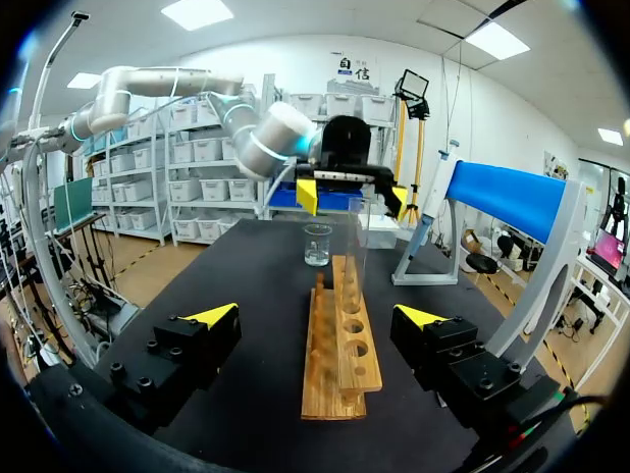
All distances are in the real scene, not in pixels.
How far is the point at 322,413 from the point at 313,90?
259.0cm

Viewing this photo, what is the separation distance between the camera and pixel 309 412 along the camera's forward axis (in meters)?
0.167

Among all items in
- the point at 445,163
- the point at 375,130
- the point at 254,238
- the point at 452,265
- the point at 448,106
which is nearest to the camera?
the point at 445,163

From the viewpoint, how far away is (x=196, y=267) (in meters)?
0.453

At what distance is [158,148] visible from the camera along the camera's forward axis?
6.563 feet

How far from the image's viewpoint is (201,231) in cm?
210.1

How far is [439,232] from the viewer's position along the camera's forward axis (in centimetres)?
250.5

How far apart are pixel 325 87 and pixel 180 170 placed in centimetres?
210.2

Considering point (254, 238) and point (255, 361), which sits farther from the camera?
point (254, 238)

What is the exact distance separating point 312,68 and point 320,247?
2.409 m

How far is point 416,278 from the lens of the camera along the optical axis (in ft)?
1.382

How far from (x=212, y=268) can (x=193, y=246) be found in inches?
84.33

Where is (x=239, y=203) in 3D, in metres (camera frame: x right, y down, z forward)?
(-0.751, -0.326, 2.020)

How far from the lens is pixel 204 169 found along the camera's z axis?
2361mm

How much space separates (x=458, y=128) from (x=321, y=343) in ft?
9.590

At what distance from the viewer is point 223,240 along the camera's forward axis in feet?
2.011

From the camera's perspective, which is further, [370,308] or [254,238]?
[254,238]

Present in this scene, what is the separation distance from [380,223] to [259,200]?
157.6 cm

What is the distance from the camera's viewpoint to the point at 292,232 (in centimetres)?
69.8

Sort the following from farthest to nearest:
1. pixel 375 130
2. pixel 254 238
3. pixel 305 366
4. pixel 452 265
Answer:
pixel 375 130, pixel 254 238, pixel 452 265, pixel 305 366

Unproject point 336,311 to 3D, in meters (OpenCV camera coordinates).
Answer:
(0.024, 0.084, 0.231)

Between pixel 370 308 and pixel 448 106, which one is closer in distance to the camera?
pixel 370 308

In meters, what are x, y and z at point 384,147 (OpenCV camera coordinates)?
(0.730, -0.932, 2.033)
